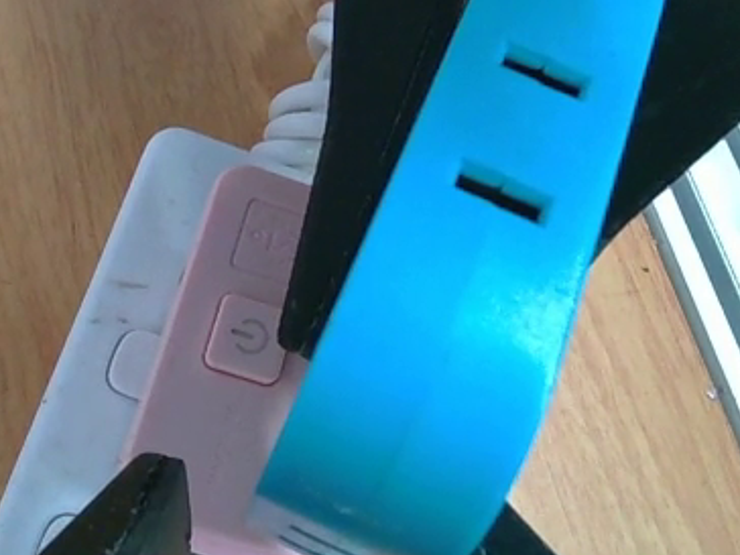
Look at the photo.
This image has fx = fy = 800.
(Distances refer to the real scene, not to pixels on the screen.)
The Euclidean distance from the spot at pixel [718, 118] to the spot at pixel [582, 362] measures 0.17m.
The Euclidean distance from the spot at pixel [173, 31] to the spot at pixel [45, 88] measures 0.04m.
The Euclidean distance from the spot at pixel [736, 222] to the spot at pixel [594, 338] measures 0.07m.
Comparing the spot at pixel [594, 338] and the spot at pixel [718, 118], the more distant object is the spot at pixel [594, 338].
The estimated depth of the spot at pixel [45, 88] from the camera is 0.22m.
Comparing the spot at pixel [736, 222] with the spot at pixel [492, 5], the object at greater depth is the spot at pixel [736, 222].
